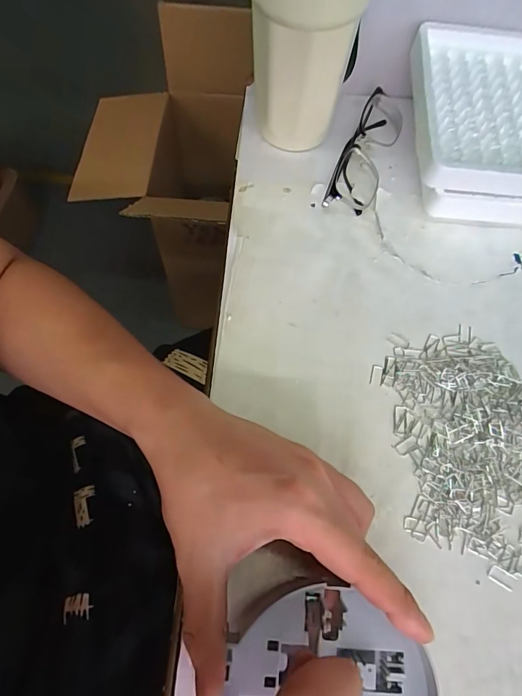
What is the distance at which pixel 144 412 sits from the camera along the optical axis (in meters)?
0.23

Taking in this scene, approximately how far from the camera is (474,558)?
0.25 metres

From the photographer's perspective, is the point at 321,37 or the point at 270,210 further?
the point at 270,210

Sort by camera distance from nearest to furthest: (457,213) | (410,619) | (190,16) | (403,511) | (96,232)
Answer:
(410,619) < (403,511) < (457,213) < (190,16) < (96,232)

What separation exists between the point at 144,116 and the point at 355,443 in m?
0.82

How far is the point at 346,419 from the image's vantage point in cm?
28.5

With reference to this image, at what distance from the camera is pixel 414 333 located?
31.4 centimetres

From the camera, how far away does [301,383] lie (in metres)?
0.30

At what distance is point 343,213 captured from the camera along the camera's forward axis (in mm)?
355

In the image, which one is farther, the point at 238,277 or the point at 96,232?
the point at 96,232

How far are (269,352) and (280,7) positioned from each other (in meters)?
0.23

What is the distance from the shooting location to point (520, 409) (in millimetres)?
290

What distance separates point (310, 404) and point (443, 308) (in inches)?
5.23

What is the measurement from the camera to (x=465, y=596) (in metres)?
0.24

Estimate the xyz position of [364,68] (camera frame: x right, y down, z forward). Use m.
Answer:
(0.093, -0.253, 0.376)

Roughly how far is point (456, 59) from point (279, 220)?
211mm

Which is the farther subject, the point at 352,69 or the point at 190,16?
the point at 190,16

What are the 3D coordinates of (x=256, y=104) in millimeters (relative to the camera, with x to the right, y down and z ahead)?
(-5, -241, 412)

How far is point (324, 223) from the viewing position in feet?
1.15

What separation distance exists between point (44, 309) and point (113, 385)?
9.4cm

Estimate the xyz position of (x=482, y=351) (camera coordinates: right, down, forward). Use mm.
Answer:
(165, 2, 310)

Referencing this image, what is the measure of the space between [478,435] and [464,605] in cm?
10.2

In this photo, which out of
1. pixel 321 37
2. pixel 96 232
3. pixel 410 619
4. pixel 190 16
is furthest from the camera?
pixel 96 232
